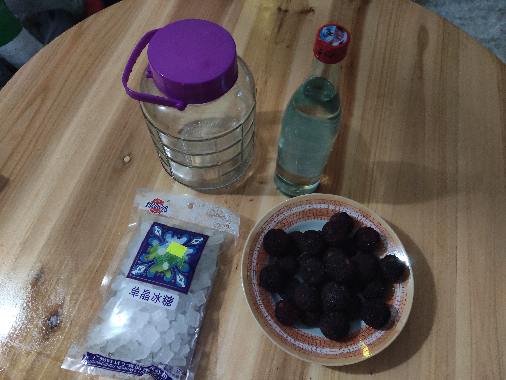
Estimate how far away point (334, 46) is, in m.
0.32
